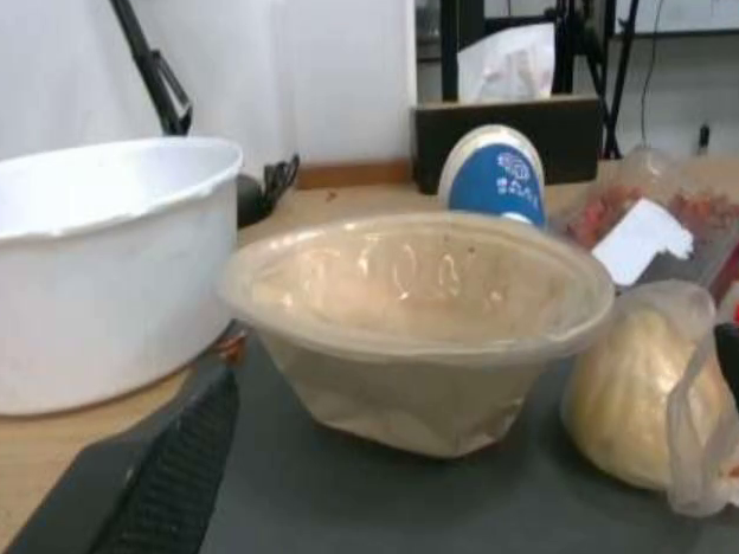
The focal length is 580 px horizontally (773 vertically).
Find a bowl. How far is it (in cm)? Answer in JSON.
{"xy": [411, 352], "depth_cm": 21.9}
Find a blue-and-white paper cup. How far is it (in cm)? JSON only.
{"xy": [494, 168], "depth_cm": 42.8}
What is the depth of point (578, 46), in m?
2.085
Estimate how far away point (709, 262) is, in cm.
40.3
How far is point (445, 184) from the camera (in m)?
0.465
